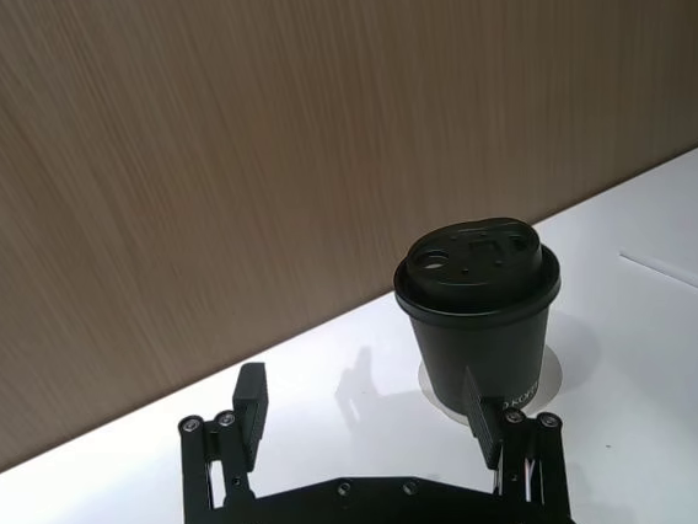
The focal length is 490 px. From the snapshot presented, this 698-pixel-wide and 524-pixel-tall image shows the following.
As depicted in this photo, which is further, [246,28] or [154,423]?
[154,423]

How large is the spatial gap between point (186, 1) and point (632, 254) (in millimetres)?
393

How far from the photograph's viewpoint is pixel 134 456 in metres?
0.325

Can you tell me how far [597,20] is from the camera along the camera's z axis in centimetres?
43.9

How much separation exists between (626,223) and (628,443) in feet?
0.886

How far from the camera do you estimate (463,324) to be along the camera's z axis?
23.4 centimetres

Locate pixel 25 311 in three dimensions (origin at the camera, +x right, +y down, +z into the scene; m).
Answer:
(-0.212, 0.033, 0.312)

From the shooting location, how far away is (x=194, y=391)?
1.234 feet

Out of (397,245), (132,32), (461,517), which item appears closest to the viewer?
(461,517)

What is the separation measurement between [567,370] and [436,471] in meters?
0.113

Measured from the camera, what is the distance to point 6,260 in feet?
0.975

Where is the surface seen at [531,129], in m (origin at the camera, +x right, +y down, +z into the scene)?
(0.170, -0.123, 0.453)

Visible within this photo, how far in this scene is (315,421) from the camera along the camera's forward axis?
0.321m

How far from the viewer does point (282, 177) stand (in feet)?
1.179

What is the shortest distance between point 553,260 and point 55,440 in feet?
1.199

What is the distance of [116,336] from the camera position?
1.133 ft

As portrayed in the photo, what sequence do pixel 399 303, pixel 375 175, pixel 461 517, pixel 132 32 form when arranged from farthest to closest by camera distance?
pixel 375 175, pixel 132 32, pixel 399 303, pixel 461 517

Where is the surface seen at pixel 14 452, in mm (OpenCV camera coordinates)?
(-241, 137, 340)

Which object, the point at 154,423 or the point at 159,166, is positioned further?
the point at 154,423

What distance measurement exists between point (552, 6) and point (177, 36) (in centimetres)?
30.9

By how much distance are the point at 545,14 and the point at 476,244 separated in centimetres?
26.4

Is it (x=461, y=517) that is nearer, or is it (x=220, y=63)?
(x=461, y=517)

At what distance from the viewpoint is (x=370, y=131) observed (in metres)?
0.379
